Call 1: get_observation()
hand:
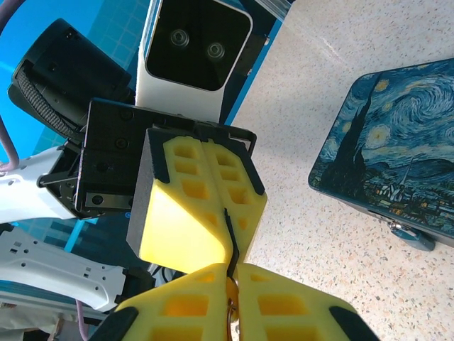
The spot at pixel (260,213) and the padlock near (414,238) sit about 182 millimetres from each other.
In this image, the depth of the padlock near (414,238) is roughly 224 millimetres.
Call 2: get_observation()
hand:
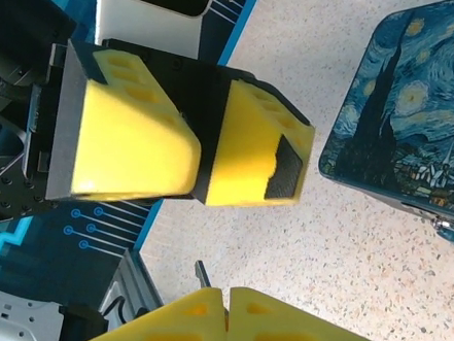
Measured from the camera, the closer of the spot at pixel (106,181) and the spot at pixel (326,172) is the spot at pixel (106,181).
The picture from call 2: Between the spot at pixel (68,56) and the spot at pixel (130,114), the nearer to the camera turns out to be the spot at pixel (130,114).
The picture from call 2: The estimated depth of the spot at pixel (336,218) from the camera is 366 millimetres.
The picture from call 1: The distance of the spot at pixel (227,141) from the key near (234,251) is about 66 millimetres.
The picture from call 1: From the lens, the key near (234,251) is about 94 millimetres away.
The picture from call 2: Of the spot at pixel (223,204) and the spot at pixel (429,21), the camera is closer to the spot at pixel (223,204).
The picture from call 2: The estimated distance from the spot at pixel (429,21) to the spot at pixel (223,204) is 188 millimetres.
